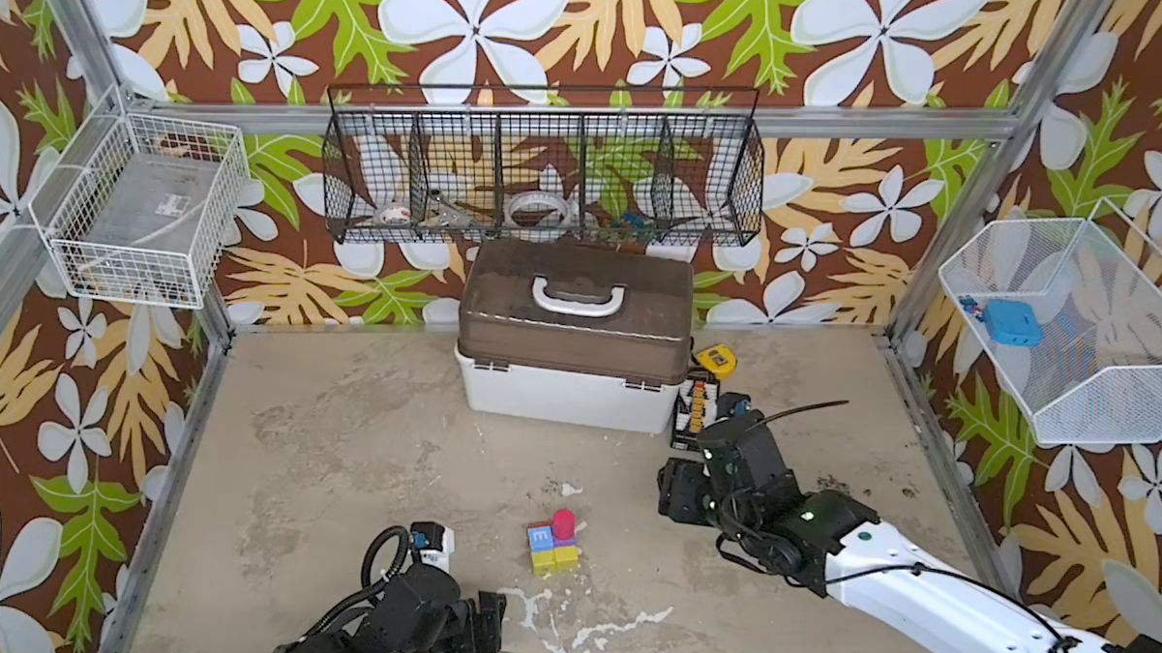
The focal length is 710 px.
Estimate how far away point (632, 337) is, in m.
0.923
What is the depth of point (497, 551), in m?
0.967
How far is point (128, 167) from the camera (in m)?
0.926
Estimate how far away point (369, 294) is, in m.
1.222
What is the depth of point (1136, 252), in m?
0.777
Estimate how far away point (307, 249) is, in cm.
114.2
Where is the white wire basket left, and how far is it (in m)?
(148, 209), 0.873 m
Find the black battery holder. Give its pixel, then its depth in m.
(697, 406), 1.103 m
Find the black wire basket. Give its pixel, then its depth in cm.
(501, 165), 98.5 cm
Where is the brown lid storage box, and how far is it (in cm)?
(555, 335), 93.9 cm
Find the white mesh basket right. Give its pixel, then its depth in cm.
(1128, 347), 79.2 cm
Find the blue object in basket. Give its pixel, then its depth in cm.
(1013, 322), 87.0 cm
